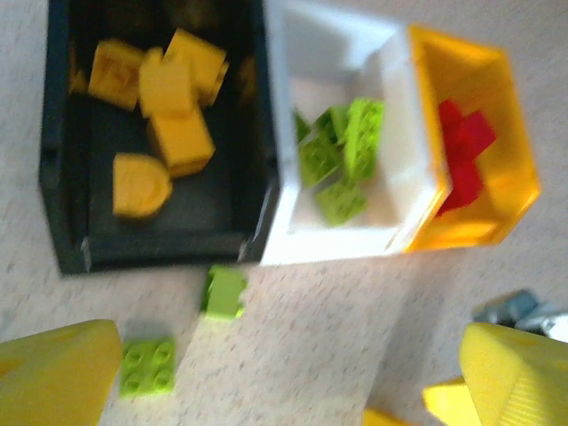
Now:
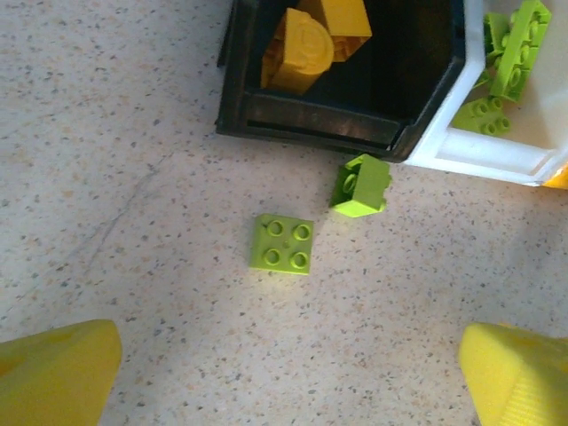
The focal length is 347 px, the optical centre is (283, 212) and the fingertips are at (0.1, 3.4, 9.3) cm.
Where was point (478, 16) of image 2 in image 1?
[290, 144]
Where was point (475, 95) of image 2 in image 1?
[328, 181]
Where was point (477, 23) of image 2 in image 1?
[289, 150]
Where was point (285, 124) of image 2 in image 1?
[131, 257]
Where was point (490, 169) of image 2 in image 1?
[347, 253]
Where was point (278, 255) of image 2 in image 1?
[138, 381]
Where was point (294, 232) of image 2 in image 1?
[153, 356]
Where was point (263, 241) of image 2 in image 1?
[122, 371]
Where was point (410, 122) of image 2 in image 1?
[250, 236]
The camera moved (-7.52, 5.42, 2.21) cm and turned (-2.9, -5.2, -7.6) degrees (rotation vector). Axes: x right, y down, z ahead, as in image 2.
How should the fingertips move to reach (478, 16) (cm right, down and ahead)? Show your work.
Match in image 1: (290, 144)
Lens distortion: small
Without the rotation = (290, 144) rotated by (2.9, 5.2, 7.6) degrees = (332, 129)
Shift in x = 332 - 478 = -146 px
Pixels from centre = 332 - 283 = 49 px
Depth = (focal length × move right - pixels from centre × move ahead) / shift = (347 × (-7.52) - 49 × 2.21) / (-146) = (-2609.44 - 108.29) / (-146) = -2717.73 / (-146) = 18.6 cm
Right of the camera ≈ 10.6 cm
Down from the camera ≈ -10.7 cm
From the fingertips = (right, down, depth) - fingertips = (10.6, -10.7, 18.6) - (0.1, 3.4, 9.3) = (10.5, -14.1, 9.3) cm
Is that point where the fingertips would close? no
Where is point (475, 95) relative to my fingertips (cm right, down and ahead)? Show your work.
Match in image 1: (328, 181)
Lens distortion: small
Without the rotation = (328, 181) rotated by (2.9, 5.2, 7.6) degrees = (366, 171)
Shift in x = 366 - 475 = -109 px
Pixels from centre = 366 - 283 = 83 px
Depth = (focal length × move right - pixels from centre × move ahead) / shift = (347 × (-7.52) - 83 × 2.21) / (-109) = (-2609.44 - 183.43) / (-109) = -2792.87 / (-109) = 25.6 cm
Right of the camera ≈ 14.3 cm
Down from the camera ≈ -8.8 cm
From the fingertips = (right, down, depth) - fingertips = (14.3, -8.8, 25.6) - (0.1, 3.4, 9.3) = (14.2, -12.2, 16.3) cm
Is that point where the fingertips would close? no
